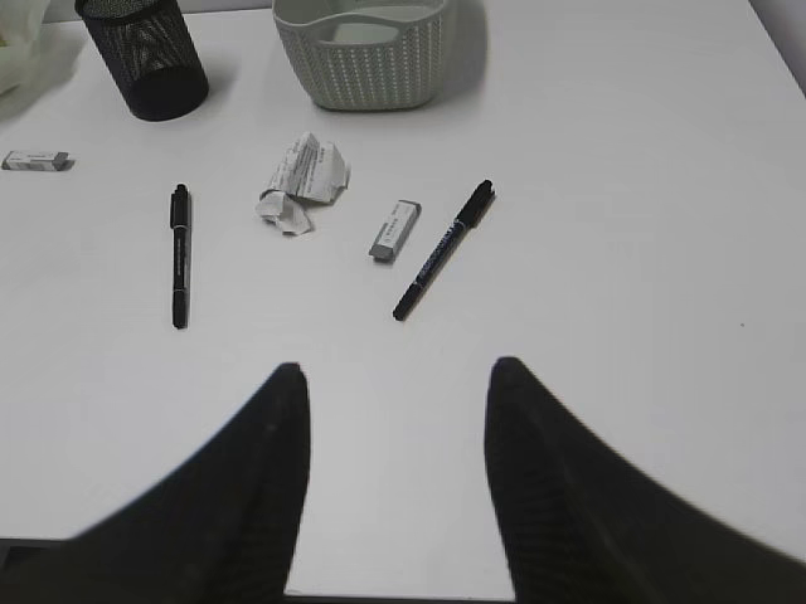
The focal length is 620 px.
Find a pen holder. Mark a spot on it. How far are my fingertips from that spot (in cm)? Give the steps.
Where the fingertips would meet: at (399, 409), depth ~ 12.1 cm
Pen holder: at (141, 37), depth ~ 51.0 cm
Ahead = object depth - fingertip depth = 51.0 - 12.1 = 38.9 cm
Right of the fingertips ~ -21.5 cm
Down from the fingertips ~ -22.4 cm
Straight-line distance = sqrt(ahead**2 + right**2 + down**2) = sqrt(38.9**2 + (-21.5)**2 + (-22.4)**2) = 49.8 cm
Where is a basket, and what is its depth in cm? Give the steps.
Location: (362, 55)
Edge pixels: (289, 55), (447, 55)
Size in the image = 447 - 289 = 158 px
Physical size ~ 12.9 cm
Distance = focal length * physical size / size in the image = 620 * 12.9 / 158 = 50.6 cm
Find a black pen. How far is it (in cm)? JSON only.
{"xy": [480, 201], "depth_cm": 45.4}
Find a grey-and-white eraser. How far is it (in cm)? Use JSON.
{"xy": [18, 160], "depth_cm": 53.6}
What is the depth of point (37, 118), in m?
0.588
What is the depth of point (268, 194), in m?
0.459
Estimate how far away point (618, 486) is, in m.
0.077
